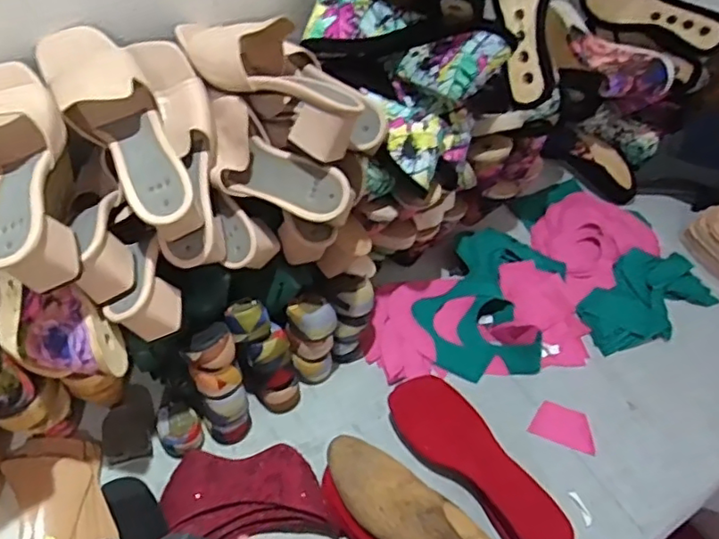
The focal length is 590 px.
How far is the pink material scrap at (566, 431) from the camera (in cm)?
75.7
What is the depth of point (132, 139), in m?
0.533
